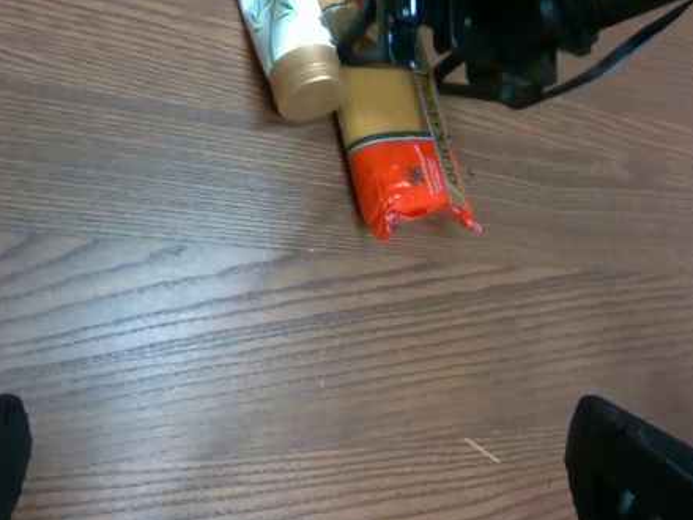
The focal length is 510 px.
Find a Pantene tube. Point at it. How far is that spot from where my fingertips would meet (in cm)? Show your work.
Where the fingertips would meet: pixel (285, 425), depth: about 9.5 cm
Pantene tube: pixel (293, 43), depth: about 31.6 cm
Forward = object depth - fingertip depth = 31.6 - 9.5 = 22.1 cm
Right of the fingertips: about 0.3 cm
Down from the fingertips: about -15.8 cm
Straight-line distance = sqrt(forward^2 + right^2 + down^2) = sqrt(22.1^2 + 0.3^2 + (-15.8)^2) = 27.2 cm
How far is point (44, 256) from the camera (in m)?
0.271
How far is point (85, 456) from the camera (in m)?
0.255
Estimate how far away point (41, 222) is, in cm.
27.4
